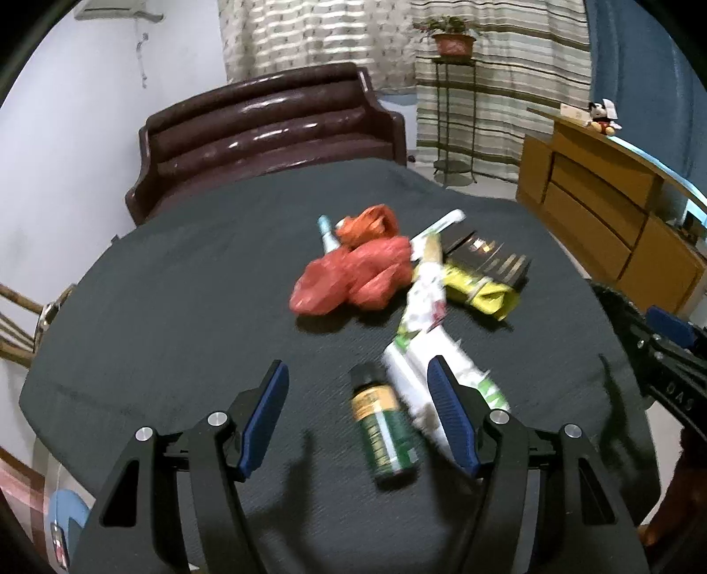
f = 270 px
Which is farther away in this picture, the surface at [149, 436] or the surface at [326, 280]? surface at [326, 280]
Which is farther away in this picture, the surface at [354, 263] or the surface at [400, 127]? surface at [400, 127]
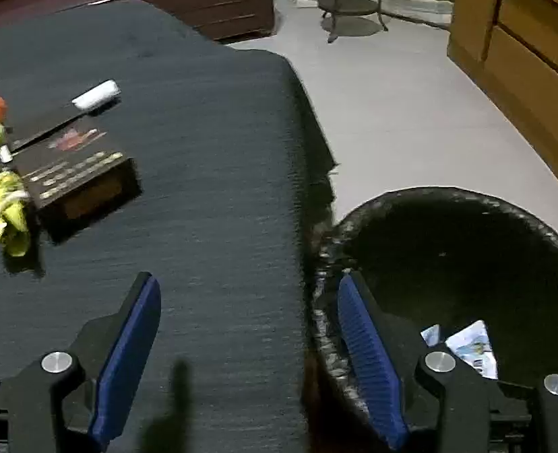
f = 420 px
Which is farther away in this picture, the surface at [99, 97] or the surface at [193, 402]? surface at [99, 97]
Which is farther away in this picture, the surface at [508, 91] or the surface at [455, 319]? surface at [508, 91]
